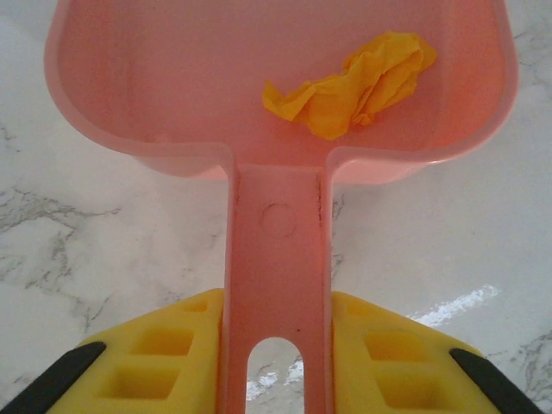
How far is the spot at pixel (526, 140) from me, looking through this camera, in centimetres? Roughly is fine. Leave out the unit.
14

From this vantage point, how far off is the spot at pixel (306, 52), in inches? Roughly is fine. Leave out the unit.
5

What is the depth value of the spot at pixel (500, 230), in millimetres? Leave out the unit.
136

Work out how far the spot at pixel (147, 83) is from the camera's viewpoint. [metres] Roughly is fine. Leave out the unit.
0.13

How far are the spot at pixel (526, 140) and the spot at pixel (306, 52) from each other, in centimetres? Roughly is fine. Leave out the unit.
10

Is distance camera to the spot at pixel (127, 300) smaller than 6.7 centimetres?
No

